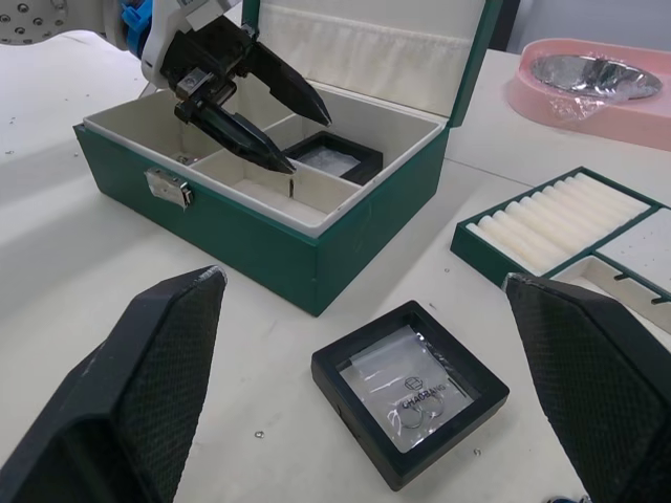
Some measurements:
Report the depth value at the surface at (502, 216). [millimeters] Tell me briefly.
The distance between the lens and the surface at (502, 216) is 290 millimeters.

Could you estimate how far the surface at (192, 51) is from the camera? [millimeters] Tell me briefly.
The surface at (192, 51) appears at a camera distance of 258 millimeters.

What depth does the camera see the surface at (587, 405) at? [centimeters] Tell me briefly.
In camera coordinates, the surface at (587, 405) has a depth of 7.1 centimeters.

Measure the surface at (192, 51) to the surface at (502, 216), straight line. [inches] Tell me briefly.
The surface at (502, 216) lies at a distance from the surface at (192, 51) of about 9.3 inches.

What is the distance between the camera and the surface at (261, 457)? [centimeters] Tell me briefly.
From where the picture was taken, the surface at (261, 457) is about 18.3 centimeters away.

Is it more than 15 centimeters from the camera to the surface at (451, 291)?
yes

